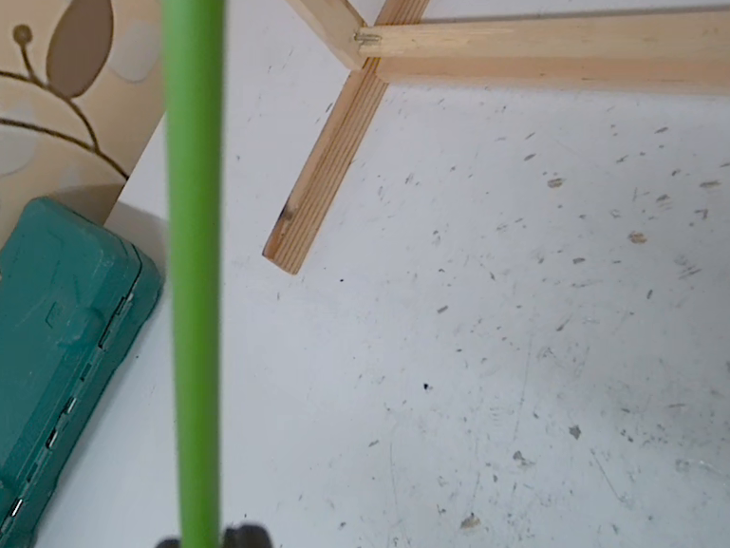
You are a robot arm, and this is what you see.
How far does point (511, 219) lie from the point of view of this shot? 0.334 metres
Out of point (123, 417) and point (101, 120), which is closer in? Point (123, 417)
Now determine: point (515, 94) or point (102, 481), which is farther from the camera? Point (102, 481)
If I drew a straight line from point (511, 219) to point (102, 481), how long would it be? 0.302 metres
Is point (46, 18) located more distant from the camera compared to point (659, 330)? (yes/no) Yes
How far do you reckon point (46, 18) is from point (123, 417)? 0.333 metres
